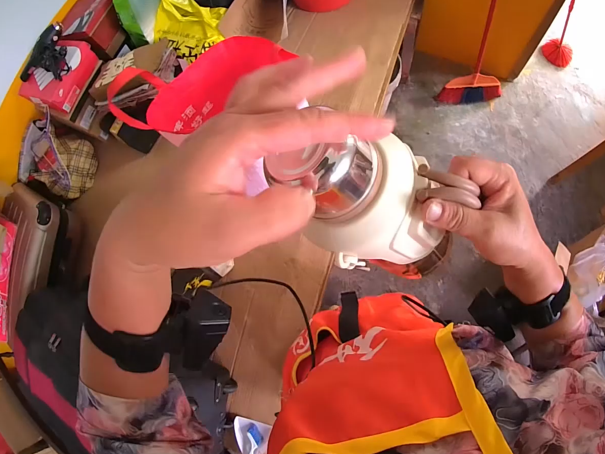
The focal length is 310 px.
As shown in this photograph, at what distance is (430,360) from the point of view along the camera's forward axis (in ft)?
0.794

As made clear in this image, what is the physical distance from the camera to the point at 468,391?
181mm

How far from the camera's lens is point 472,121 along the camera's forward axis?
1.325 metres

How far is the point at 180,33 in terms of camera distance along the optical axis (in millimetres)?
893

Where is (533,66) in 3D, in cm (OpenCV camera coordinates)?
(129.1, -91.9, 125.3)

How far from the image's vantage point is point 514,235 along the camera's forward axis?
18.7cm

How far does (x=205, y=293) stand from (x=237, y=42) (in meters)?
0.526

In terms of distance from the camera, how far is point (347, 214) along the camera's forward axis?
20.9cm

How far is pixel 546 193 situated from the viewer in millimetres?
1138

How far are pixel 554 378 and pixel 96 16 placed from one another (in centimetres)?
136.5

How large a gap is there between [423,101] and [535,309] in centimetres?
136.8

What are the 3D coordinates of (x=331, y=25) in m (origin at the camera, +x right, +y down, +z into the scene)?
(0.079, -0.717, 0.953)

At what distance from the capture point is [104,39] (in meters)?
0.807

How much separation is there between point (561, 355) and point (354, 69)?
319 millimetres

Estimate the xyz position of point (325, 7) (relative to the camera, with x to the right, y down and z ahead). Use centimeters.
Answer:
(5.1, -80.1, 94.7)

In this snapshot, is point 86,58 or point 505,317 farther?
point 86,58

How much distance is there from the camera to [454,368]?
20.9cm

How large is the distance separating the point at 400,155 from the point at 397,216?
0.043m

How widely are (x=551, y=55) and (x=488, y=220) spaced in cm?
199.0
